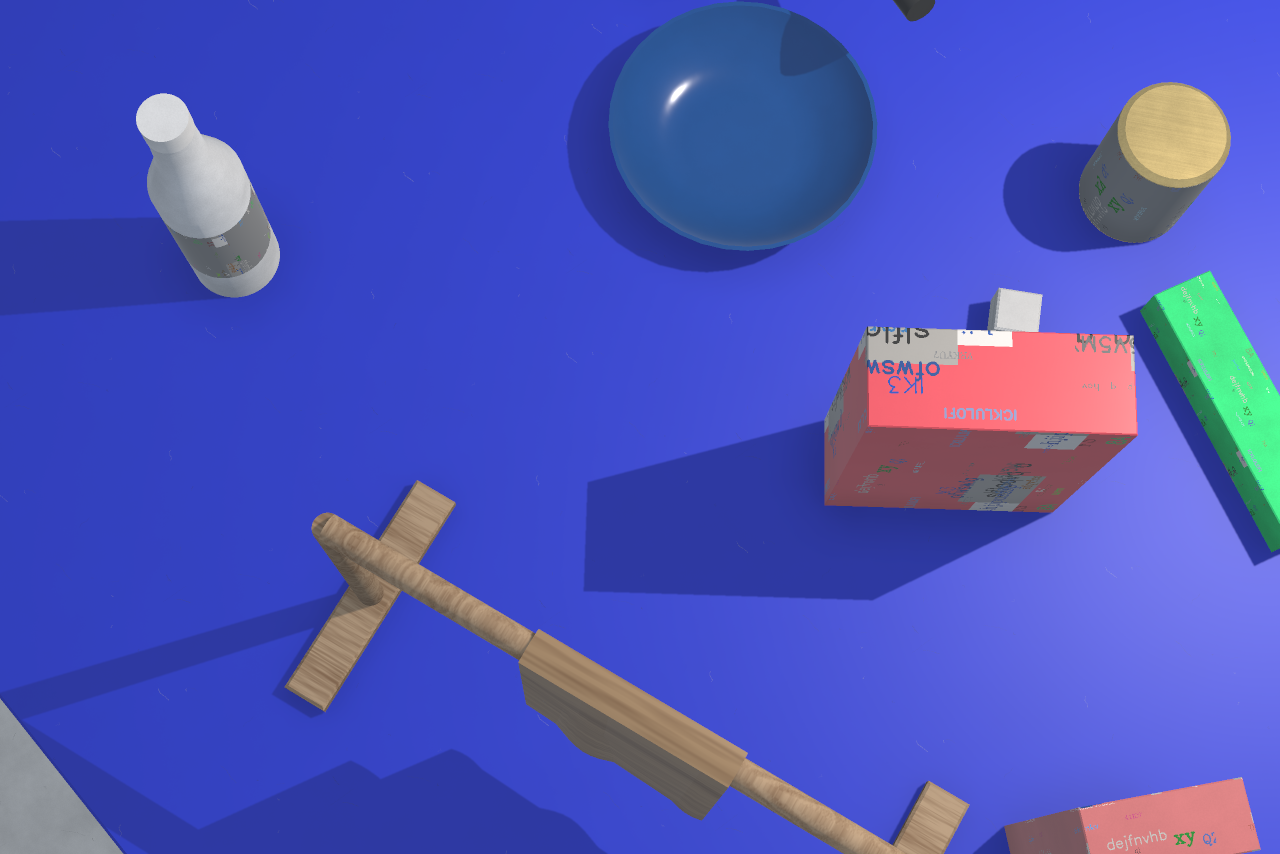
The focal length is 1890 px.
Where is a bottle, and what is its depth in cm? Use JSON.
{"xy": [206, 201], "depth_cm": 114.9}
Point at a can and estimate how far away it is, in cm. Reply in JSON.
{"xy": [1154, 162], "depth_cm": 121.9}
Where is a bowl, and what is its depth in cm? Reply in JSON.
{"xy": [743, 126], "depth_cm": 133.3}
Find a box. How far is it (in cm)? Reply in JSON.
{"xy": [977, 418], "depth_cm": 107.0}
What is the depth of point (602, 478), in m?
1.270
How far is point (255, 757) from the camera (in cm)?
121.7
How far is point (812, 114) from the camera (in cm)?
133.4
